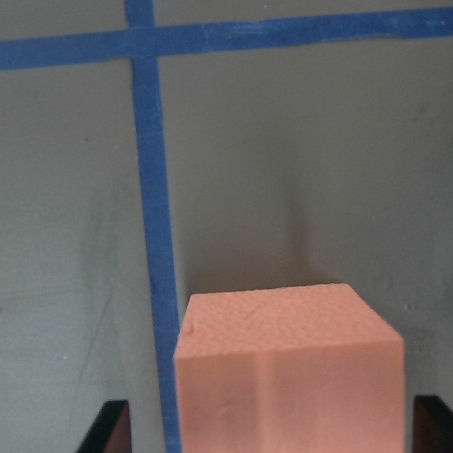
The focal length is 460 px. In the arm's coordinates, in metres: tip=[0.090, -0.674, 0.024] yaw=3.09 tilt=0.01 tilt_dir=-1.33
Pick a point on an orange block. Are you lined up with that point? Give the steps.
Orange block: at (290, 372)
Where the gripper would land: (269, 410)
Error right in the picture ≈ 0.003 m
Error up in the picture ≈ 0.027 m
Picture right, in the arm's axes = (cos(yaw), sin(yaw)) = (cos(3.09), sin(3.09)) = (-0.999, 0.052)
Picture up, in the arm's axes = (-sin(yaw), cos(yaw)) = (-0.052, -0.999)
Move = error right × picture right + error up × picture up = 0.003 × (-0.999, 0.052) + 0.027 × (-0.052, -0.999) = (-0.004, -0.027) m
New position = tip + move = (0.090, -0.674) + (-0.004, -0.027) = (0.086, -0.701) m
Distance to move = √((-0.004)² + (-0.027)²) = 0.027 m
Lined up (within 0.02 m)? 0.027 ≥ 0.02, so no
